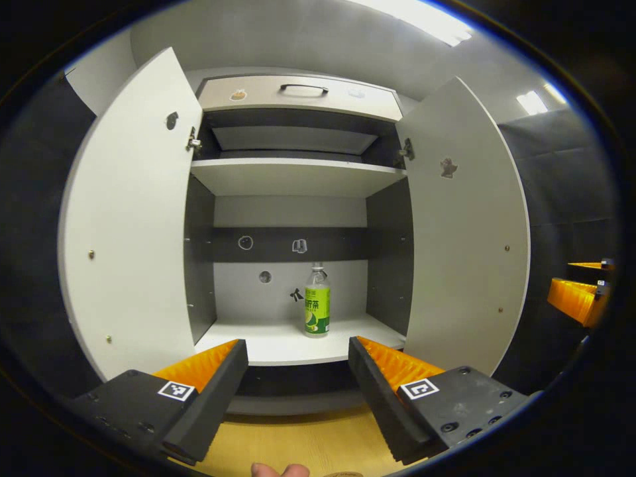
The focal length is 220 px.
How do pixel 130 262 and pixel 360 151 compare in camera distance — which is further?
pixel 360 151

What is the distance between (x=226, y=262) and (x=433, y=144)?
641 millimetres

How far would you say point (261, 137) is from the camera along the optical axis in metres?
0.535

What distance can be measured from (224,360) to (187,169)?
378mm

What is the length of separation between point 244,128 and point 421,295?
2.060ft

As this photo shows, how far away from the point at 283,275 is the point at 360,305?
11.43 inches

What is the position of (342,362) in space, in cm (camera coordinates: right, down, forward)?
(9.9, 48.8, 62.3)

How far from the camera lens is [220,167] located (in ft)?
1.283

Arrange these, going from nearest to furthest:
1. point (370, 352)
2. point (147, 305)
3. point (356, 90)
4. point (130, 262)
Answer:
point (370, 352) → point (130, 262) → point (147, 305) → point (356, 90)

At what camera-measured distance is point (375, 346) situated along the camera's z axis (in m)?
0.129

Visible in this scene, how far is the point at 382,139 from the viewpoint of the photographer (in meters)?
0.529

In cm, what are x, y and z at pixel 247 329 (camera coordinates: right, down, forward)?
(-19.5, 29.5, 52.7)

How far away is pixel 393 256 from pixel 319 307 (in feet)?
0.794

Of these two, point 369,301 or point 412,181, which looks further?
point 369,301

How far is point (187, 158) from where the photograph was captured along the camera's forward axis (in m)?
0.322

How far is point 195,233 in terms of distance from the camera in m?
0.431

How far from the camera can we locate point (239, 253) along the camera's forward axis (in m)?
0.605

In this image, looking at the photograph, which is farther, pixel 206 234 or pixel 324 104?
pixel 206 234

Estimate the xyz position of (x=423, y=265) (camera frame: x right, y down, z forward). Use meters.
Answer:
(0.220, 0.061, 0.398)

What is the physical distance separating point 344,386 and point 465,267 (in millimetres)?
495

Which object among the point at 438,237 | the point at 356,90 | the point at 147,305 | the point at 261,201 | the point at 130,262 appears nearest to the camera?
the point at 130,262

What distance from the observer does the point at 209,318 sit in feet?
1.609

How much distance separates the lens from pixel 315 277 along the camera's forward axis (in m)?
0.508
